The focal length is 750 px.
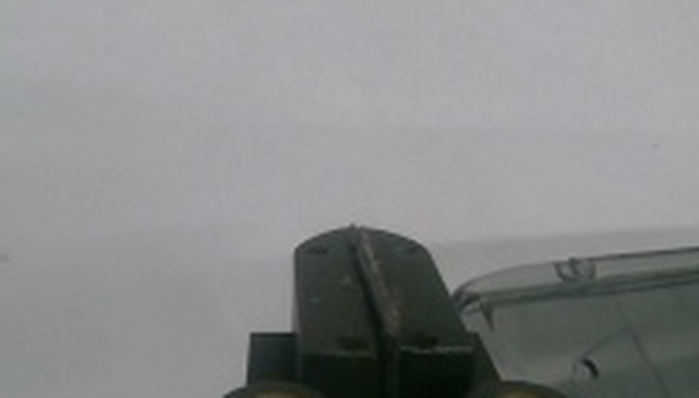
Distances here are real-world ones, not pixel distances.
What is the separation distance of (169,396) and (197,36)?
0.10m

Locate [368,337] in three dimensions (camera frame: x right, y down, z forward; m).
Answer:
(0.002, 0.015, 0.082)

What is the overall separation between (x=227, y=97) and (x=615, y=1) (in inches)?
7.78

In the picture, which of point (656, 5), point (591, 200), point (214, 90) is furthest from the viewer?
point (656, 5)

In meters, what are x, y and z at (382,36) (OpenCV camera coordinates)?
(0.009, -0.049, 0.237)

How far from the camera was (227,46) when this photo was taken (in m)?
0.20

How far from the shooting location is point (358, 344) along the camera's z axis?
8.1 cm

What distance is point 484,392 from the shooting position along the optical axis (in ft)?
0.25

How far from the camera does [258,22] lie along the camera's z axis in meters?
0.21

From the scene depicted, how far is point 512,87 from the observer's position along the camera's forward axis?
9.88 inches

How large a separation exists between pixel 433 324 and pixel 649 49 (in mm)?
260

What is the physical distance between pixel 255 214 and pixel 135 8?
68 mm

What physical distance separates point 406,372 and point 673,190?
0.21m

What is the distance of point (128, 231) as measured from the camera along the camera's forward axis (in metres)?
0.15

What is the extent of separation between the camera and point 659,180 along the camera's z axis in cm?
25.7

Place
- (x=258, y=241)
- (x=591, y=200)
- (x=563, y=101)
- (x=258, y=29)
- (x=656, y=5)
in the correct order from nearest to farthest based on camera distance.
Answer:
(x=258, y=241), (x=258, y=29), (x=591, y=200), (x=563, y=101), (x=656, y=5)

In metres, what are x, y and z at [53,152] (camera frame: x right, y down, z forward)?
(-0.064, -0.010, 0.157)

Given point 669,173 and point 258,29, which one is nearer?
point 258,29

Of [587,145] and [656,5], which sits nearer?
[587,145]

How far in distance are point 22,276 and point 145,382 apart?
32mm

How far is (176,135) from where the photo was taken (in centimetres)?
17.6

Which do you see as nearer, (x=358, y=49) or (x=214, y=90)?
(x=214, y=90)

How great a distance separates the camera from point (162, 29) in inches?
7.72
